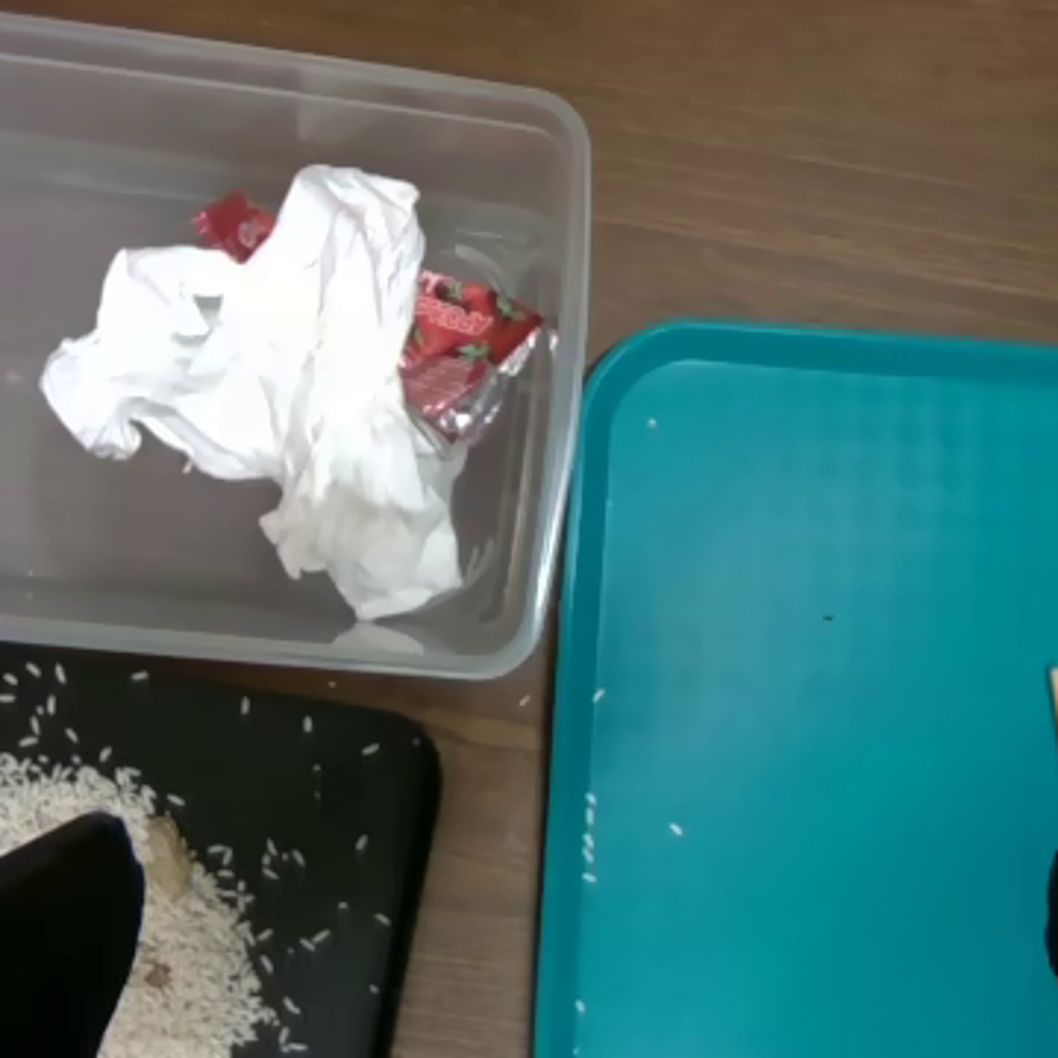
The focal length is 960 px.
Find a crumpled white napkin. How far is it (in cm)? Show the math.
Position in the image: (292, 383)
Endpoints: (147, 250), (463, 455)
Apparent size = √((463 − 147)² + (455 − 250)²) = 377 px
Physical size ≈ 13.6 cm
Depth = focal length × physical size / apparent size = 960 × 13.6 / 377 = 34.6 cm
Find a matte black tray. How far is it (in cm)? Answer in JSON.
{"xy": [333, 853], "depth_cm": 37.4}
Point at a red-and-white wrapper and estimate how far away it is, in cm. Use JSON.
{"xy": [456, 324], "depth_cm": 36.4}
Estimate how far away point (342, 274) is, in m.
0.34
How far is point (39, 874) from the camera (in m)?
0.08
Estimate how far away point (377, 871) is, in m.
0.38
